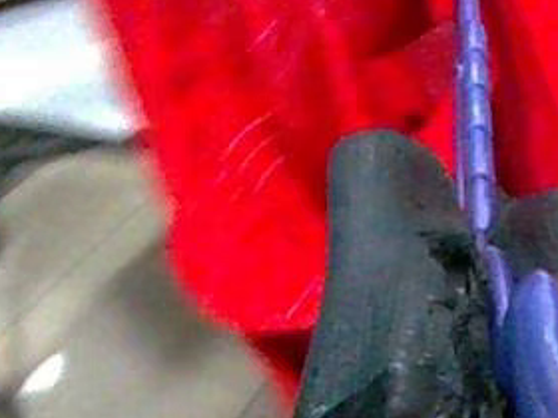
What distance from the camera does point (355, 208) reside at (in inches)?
3.07

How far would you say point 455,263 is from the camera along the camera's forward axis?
0.069 metres

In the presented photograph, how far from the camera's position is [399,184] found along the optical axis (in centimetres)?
8.0

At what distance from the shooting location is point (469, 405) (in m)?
0.058

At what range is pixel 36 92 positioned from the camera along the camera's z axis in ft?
1.714

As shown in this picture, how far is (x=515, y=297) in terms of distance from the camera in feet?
0.215

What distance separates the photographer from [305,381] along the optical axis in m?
0.064
